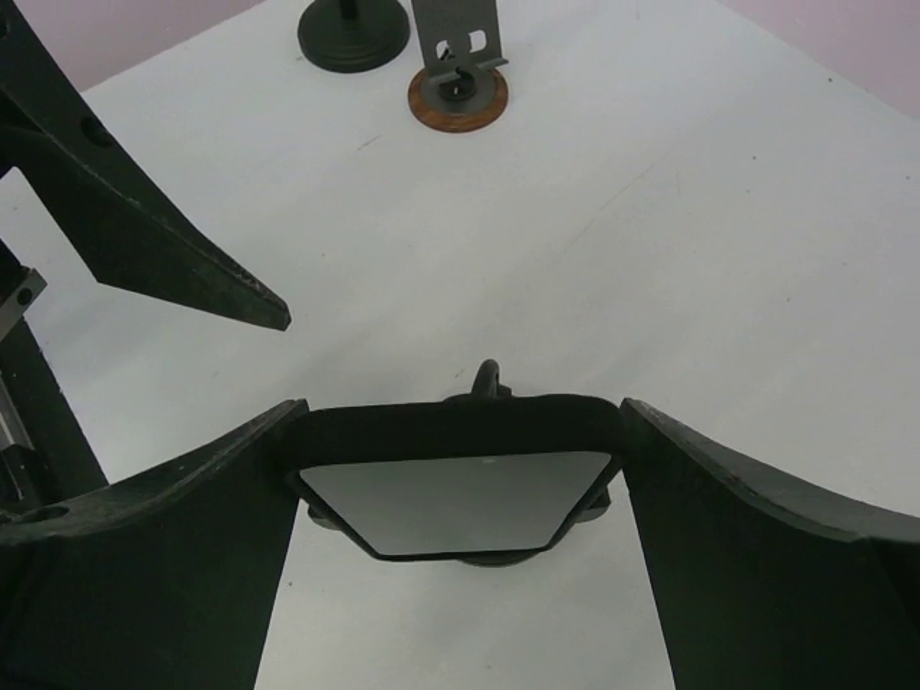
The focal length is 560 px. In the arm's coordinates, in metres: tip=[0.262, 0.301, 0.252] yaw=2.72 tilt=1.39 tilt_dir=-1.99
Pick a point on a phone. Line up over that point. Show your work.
Phone: pixel (453, 496)
Going straight down, the gripper lands at: (482, 552)
Offset right in the image ≈ -0.002 m
Offset up in the image ≈ -0.023 m, after correcting for the viewing angle (in raw pixels, the point is above the landing spot)
Image right, in the arm's axes = (cos(yaw), sin(yaw)) = (cos(2.72), sin(2.72)) = (-0.912, 0.409)
Image up, in the arm's axes = (-sin(yaw), cos(yaw)) = (-0.409, -0.912)
Move = offset right × image right + offset up × image up = -0.002 × (-0.912, 0.409) + (-0.023) × (-0.409, -0.912) = (0.011, 0.020) m
New position = tip + move = (0.262, 0.301) + (0.011, 0.020) = (0.273, 0.321) m
Distance to move = √(0.011² + 0.020²) = 0.023 m
Lined up already (within 0.02 m)? 0.023 ≥ 0.02, so no
